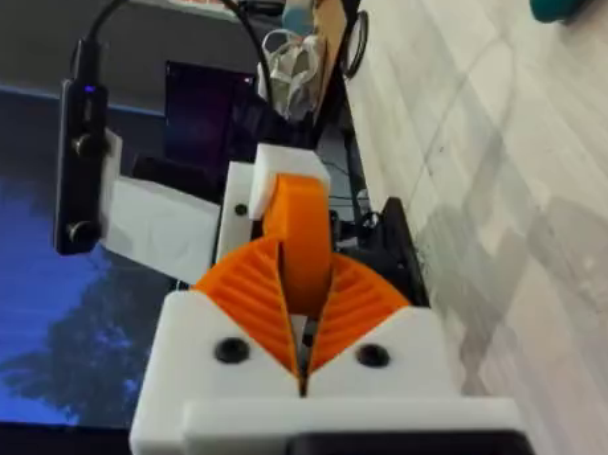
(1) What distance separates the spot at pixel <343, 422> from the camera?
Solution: 8.9 centimeters
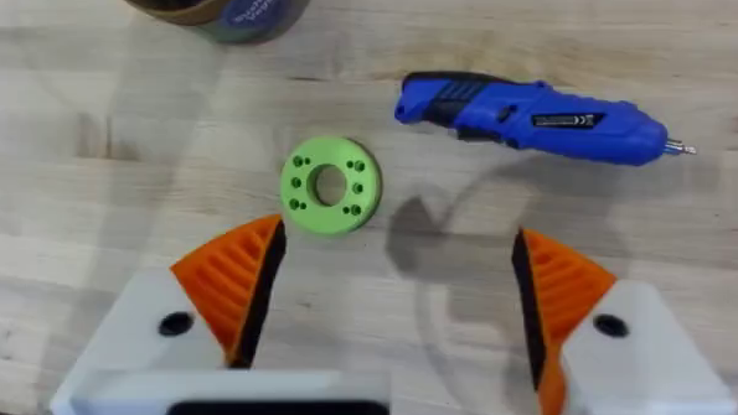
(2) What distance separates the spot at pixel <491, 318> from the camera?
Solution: 38.8 centimeters
